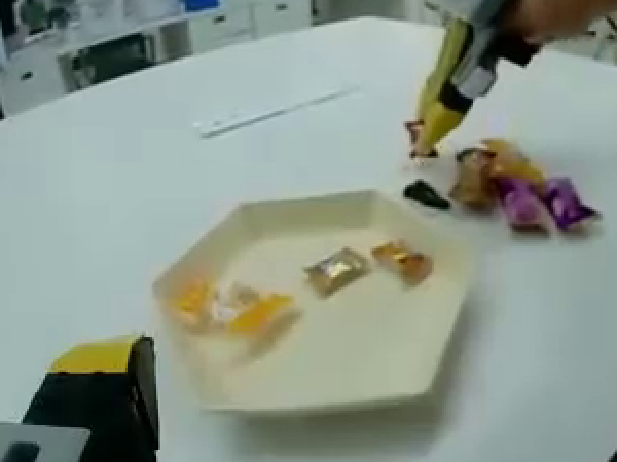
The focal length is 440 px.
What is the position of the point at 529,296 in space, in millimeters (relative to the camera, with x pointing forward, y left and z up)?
(274, -151, -51)

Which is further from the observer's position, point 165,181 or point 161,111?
point 161,111

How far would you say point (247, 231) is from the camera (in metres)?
0.362

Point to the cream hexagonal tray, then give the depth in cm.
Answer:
[334,368], 25.2 cm

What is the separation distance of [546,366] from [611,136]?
37.4cm

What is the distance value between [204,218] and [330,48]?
2.307 ft

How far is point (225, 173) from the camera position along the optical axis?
0.495m

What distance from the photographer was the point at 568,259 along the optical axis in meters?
0.293

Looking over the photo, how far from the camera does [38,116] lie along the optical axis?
861 millimetres

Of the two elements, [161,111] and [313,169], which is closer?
[313,169]

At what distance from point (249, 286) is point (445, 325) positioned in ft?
0.478

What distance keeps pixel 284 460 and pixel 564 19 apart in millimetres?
393

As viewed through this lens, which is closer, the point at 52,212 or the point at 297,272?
the point at 297,272

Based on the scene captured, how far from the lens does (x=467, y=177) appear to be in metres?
0.366

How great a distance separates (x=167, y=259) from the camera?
37.3 centimetres

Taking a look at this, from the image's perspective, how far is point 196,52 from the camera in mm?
2281

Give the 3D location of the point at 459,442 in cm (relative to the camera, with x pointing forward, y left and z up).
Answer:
(20.2, -7.2, -11.6)

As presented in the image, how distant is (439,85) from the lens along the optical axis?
1.280 feet
